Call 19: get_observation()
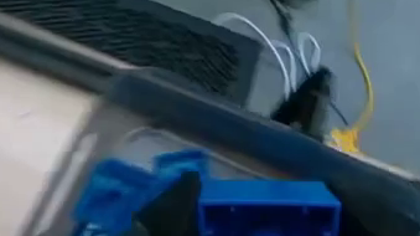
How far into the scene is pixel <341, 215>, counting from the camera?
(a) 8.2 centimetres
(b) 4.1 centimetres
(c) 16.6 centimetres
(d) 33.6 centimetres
(a)

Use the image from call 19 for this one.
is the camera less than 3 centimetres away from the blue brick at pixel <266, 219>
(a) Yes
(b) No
(b)

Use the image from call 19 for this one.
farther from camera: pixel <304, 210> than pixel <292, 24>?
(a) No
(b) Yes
(a)

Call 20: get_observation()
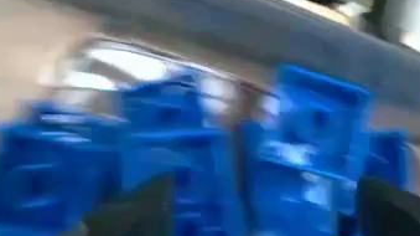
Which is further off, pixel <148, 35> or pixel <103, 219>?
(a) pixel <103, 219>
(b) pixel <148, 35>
(b)

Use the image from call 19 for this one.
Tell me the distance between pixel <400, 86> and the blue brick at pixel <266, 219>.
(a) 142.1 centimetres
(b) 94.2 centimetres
(a)

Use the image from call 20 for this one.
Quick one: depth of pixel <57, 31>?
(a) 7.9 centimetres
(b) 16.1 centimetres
(b)

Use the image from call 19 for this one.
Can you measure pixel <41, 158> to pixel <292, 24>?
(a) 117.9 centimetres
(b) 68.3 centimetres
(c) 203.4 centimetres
(a)

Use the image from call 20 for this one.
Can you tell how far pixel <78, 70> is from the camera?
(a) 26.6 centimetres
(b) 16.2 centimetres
(b)

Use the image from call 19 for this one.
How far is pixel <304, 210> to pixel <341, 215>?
0.8 centimetres

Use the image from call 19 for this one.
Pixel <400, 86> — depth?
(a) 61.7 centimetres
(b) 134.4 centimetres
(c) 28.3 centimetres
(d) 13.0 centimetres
(b)

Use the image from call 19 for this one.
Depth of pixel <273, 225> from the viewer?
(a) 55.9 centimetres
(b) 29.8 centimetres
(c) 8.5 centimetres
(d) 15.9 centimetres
(c)

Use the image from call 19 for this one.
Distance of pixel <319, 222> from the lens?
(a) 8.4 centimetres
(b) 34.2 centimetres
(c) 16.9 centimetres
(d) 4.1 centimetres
(a)

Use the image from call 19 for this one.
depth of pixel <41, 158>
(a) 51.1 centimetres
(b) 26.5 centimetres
(b)

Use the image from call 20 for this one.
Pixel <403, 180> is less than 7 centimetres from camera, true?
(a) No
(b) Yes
(a)

